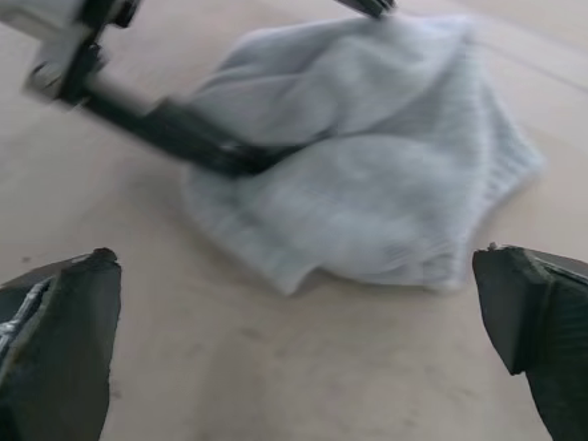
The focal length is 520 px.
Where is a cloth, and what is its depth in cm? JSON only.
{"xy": [414, 153], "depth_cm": 15.9}
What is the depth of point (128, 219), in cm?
18.3
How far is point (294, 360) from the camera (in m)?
0.153
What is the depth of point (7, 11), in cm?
10.9
